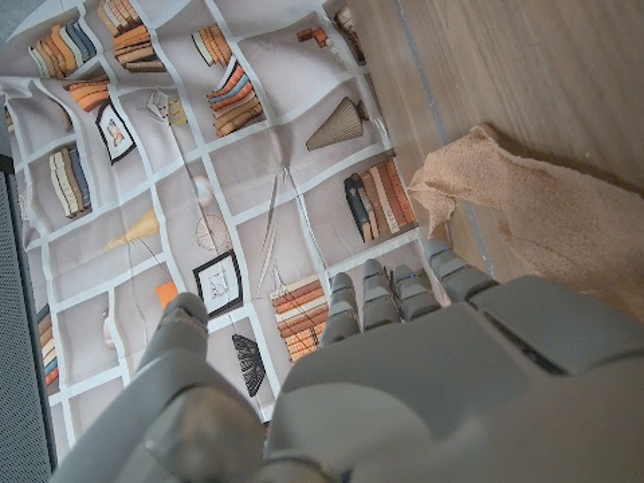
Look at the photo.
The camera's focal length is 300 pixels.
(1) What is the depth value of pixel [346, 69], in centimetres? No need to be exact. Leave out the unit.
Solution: 60
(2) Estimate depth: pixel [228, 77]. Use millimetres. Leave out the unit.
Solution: 677
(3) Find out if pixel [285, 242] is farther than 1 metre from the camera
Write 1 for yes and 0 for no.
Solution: 0
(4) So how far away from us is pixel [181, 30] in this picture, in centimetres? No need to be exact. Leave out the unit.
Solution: 71
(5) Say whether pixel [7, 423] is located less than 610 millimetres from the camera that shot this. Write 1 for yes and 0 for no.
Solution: 0
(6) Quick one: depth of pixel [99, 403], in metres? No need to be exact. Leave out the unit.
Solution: 0.63
